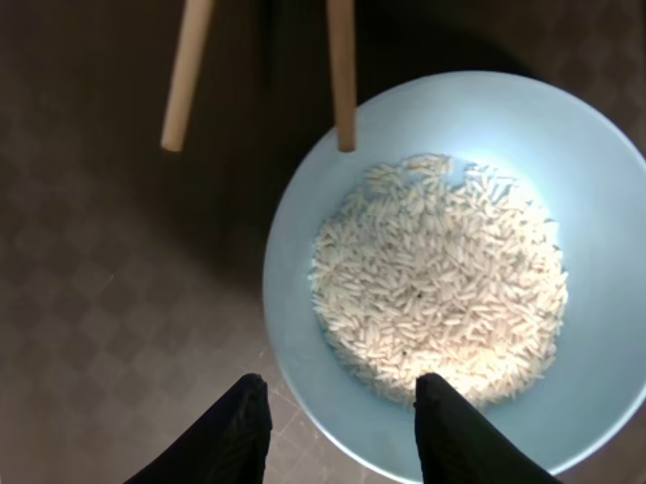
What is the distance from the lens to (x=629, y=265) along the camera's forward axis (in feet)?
0.435

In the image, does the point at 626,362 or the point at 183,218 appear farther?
the point at 183,218

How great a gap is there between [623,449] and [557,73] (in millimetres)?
153

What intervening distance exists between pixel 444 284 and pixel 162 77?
0.415 ft

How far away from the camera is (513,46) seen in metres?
0.163

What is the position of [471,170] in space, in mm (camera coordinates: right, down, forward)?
(55, -26, 159)

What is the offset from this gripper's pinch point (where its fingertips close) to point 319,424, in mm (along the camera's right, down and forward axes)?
(-3, 16, 24)

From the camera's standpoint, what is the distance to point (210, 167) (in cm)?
16.4

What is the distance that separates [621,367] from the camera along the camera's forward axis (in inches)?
5.11

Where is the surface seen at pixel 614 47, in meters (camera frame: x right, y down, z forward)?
(0.112, -0.075, 0.163)

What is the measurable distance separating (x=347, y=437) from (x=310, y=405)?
0.014 m

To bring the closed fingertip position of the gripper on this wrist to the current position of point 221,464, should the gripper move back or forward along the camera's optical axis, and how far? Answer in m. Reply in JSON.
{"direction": "back", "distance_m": 0.022}

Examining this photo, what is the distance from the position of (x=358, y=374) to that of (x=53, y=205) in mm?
128

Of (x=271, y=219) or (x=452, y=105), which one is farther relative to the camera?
(x=271, y=219)

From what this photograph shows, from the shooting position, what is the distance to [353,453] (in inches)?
4.66

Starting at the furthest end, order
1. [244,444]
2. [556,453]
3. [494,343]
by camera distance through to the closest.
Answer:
1. [494,343]
2. [556,453]
3. [244,444]

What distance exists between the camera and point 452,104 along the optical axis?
0.435 ft

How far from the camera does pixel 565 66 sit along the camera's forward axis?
0.536ft

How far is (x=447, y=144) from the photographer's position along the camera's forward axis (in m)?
0.156

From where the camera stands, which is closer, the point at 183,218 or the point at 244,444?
the point at 244,444

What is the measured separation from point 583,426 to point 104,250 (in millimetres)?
172

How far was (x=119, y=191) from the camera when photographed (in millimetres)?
164

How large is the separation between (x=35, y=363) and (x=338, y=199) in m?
0.130

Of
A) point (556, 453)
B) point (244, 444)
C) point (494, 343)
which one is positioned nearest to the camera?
point (244, 444)

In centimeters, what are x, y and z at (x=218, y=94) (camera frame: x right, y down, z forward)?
(-3.8, -5.4, 16.2)

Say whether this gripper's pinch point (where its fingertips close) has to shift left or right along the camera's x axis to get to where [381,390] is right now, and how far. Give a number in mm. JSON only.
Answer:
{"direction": "right", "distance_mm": 18}

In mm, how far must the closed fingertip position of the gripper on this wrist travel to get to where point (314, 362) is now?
45
